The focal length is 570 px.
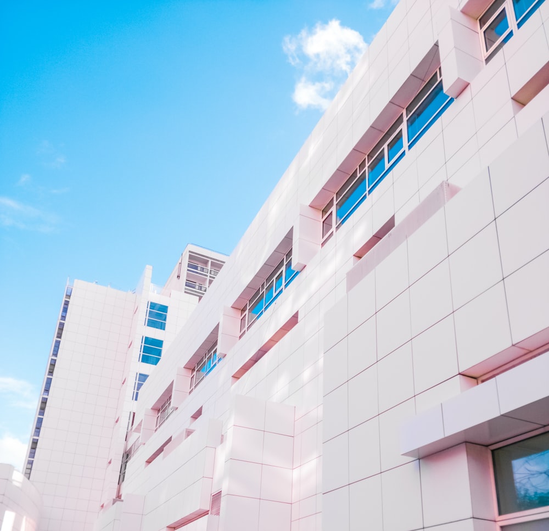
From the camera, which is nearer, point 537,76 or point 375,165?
point 537,76

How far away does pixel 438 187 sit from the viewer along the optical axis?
11344mm

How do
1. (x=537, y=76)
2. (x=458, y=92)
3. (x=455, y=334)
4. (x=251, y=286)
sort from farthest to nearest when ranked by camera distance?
(x=251, y=286) > (x=458, y=92) > (x=537, y=76) > (x=455, y=334)

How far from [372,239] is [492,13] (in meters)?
6.59

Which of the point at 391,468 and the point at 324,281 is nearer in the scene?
the point at 391,468

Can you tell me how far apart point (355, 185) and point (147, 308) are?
42949 mm

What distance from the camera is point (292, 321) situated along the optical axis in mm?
21578

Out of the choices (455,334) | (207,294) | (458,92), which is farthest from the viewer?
(207,294)

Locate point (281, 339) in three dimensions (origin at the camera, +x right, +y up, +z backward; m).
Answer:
(0.25, -2.73, -21.31)

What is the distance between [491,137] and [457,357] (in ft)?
18.5

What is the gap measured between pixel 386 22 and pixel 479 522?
51.8ft

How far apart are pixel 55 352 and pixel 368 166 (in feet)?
188

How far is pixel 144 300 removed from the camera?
194ft

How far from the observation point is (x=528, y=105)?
11.4 metres

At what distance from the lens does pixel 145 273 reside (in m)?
62.8

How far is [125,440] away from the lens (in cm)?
4859

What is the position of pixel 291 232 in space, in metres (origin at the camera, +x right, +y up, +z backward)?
(0.67, 1.31, -22.80)

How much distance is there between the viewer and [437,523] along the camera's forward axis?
28.1 ft

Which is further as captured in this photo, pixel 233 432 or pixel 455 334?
pixel 233 432

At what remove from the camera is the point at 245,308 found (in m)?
27.9

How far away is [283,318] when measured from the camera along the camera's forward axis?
21.7 m

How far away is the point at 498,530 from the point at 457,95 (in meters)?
10.1

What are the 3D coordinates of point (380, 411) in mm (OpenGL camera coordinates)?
(1971, -2699, -10641)
